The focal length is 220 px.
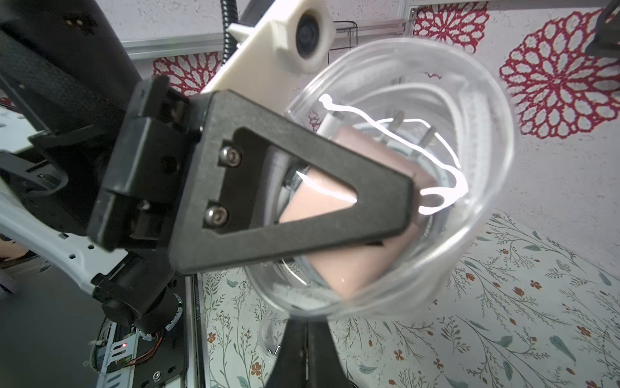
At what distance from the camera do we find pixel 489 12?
484 mm

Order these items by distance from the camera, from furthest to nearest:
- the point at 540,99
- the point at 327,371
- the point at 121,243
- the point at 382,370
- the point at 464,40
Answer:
the point at 464,40
the point at 540,99
the point at 382,370
the point at 121,243
the point at 327,371

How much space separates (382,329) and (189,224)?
0.381 m

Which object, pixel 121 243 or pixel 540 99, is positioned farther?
pixel 540 99

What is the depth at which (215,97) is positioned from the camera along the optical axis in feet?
0.277

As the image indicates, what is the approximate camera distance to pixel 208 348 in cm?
35.2

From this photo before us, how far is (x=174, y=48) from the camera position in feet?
1.473

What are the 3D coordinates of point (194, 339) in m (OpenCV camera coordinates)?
(-0.188, 0.233, 0.361)

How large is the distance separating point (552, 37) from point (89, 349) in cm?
98.0

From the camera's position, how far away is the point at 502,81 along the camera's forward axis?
0.497 metres

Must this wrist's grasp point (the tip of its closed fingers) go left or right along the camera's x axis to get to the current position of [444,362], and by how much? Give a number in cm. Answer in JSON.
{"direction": "right", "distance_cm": 20.2}

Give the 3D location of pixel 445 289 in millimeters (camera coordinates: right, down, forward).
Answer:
(258, 172, 403)

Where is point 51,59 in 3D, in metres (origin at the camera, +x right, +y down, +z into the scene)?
(-0.119, -0.057, 0.101)

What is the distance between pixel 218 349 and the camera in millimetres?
348

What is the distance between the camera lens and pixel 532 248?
460 mm

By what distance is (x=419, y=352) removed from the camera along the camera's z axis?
0.331m

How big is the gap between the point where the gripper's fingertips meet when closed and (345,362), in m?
0.305

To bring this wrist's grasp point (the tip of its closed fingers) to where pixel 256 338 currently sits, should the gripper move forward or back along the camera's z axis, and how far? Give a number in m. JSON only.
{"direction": "forward", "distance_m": 0.262}

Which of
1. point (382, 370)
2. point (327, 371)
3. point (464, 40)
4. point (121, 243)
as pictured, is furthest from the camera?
point (464, 40)

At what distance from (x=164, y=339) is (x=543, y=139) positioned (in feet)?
2.701

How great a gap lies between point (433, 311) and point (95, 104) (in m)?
0.484

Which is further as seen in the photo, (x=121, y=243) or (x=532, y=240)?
(x=532, y=240)

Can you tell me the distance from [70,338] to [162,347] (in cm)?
17.4

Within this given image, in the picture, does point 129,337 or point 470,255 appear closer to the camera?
point 129,337

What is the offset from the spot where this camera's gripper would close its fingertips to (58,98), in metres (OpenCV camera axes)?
(-0.124, -0.093, 0.012)

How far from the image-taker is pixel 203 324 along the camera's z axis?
0.379 m

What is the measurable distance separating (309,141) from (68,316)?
59.2 centimetres
